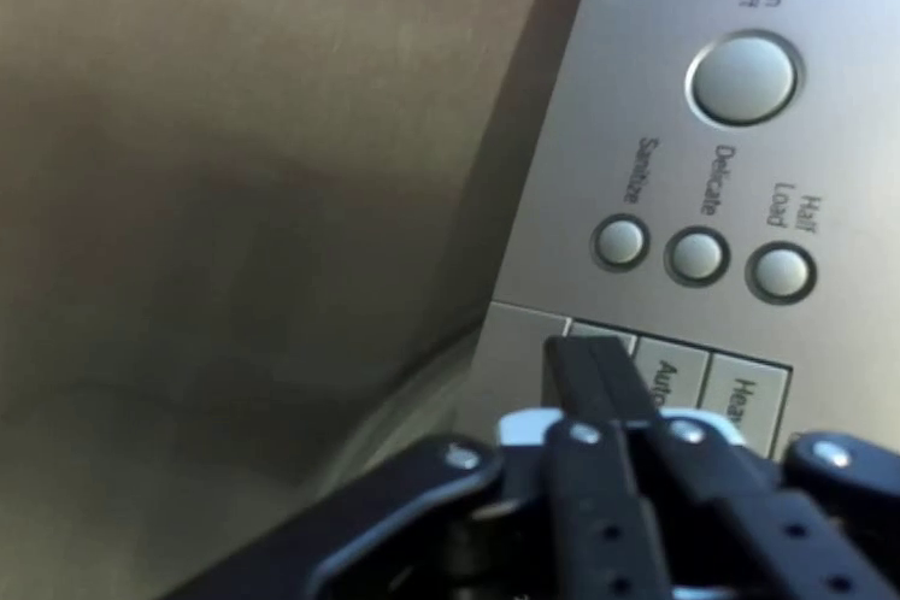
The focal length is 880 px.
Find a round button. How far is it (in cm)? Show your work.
Location: (780, 265)
Opposite edges: (782, 243), (782, 303)
Size in pixels = 303 - 243 = 60 px
True size ≈ 1.2 cm
Depth = focal length × true size / size in pixels = 880 × 1.2 / 60 = 17.6 cm
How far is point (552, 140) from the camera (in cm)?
21.3
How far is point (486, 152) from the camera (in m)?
0.24
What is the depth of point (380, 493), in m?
0.11
